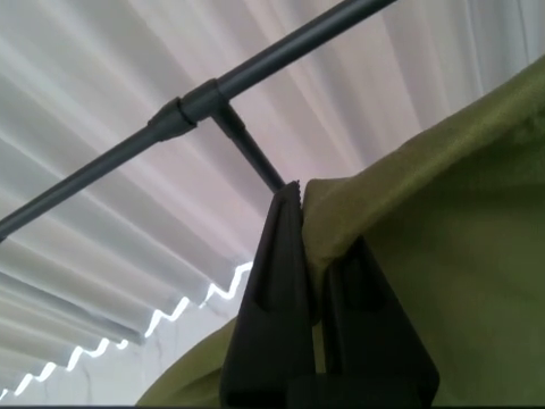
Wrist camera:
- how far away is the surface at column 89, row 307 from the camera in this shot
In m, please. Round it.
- 1.5 m
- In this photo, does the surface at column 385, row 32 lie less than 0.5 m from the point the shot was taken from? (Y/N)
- N
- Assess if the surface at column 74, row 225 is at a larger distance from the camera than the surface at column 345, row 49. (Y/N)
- Y
